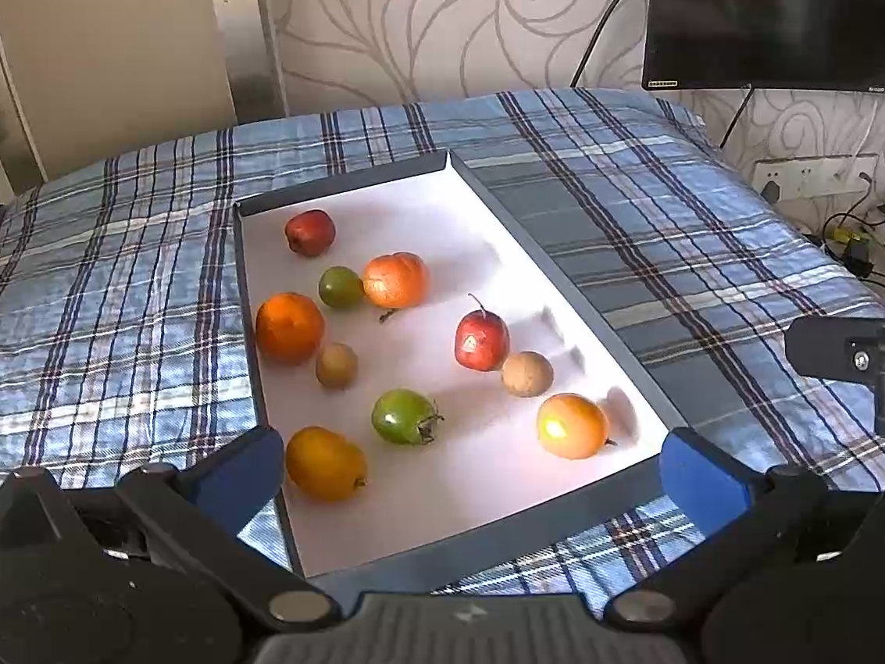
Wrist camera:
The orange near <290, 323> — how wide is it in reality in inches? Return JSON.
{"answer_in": 1.6}
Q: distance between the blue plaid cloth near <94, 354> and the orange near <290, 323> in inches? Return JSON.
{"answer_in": 6.6}
